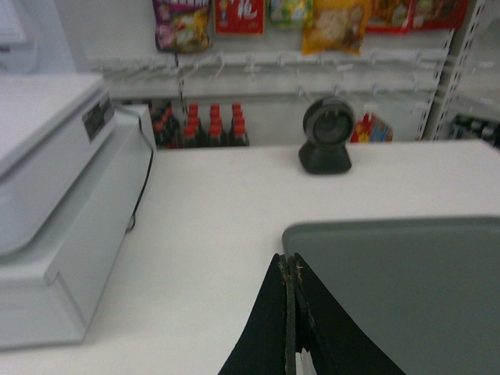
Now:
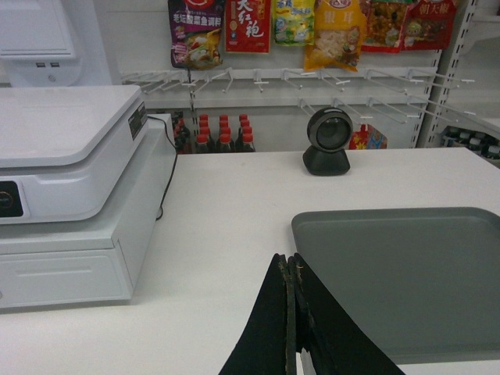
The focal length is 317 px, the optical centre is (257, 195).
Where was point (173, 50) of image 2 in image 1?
[157, 32]
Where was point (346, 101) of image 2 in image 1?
[348, 87]
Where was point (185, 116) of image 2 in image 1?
[174, 104]
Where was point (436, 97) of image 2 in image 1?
[446, 82]
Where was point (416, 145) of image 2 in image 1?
[423, 135]
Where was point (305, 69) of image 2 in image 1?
[303, 52]
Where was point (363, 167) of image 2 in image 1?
[366, 165]
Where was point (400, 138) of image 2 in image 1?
[406, 128]
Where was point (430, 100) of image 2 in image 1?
[439, 86]
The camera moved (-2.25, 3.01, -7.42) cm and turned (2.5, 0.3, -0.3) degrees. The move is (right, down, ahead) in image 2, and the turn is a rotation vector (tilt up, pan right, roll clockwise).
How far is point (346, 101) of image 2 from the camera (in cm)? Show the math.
Same point in image 1: (348, 87)
Lens distortion: small
Without the rotation = (348, 87) rotated by (-2.5, -0.3, 0.3) degrees = (345, 103)
Parallax in y = 103 - 101 = 2 px, too small to triangulate
Estimated depth ≈ 115.4 cm
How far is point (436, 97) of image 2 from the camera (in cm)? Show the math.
Same point in image 1: (446, 82)
Lens distortion: small
Without the rotation = (446, 82) rotated by (-2.5, -0.3, 0.3) degrees = (442, 99)
Parallax in x = 442 - 436 = 6 px, too small to triangulate
Estimated depth ≈ 119.5 cm
